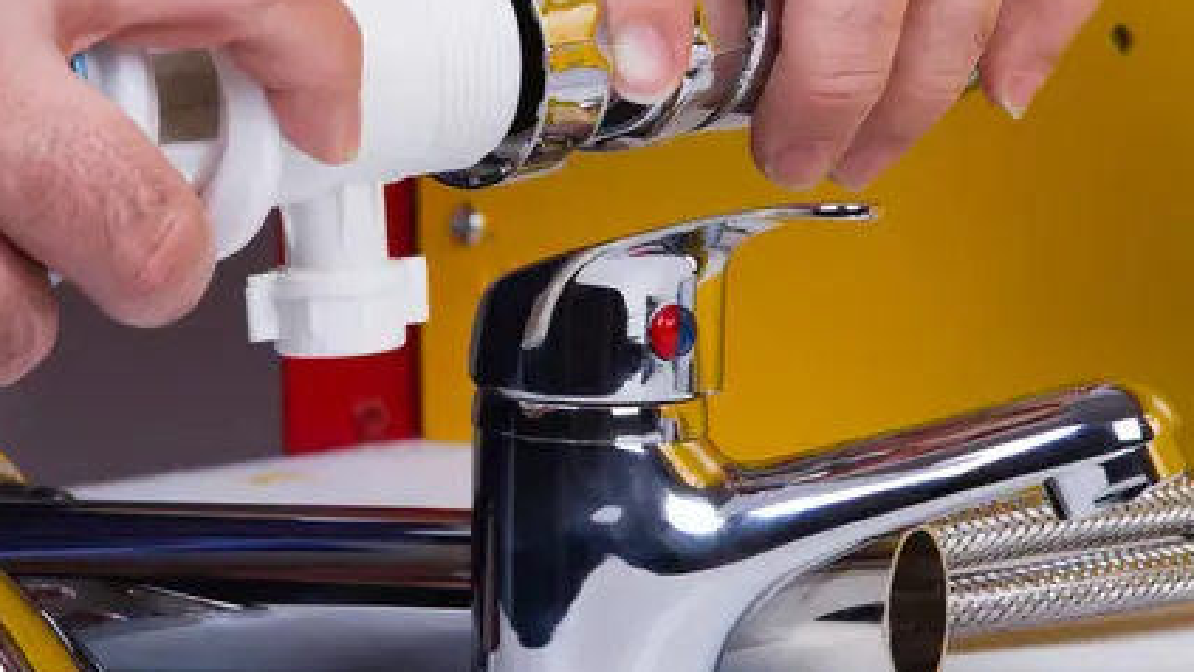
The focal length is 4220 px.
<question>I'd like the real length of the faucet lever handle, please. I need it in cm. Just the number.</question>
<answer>9.0</answer>
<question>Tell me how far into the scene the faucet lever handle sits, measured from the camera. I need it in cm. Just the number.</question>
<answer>87.0</answer>
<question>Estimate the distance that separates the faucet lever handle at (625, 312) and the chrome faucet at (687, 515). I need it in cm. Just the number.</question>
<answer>4.4</answer>
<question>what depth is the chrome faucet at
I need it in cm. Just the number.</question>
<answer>87.3</answer>
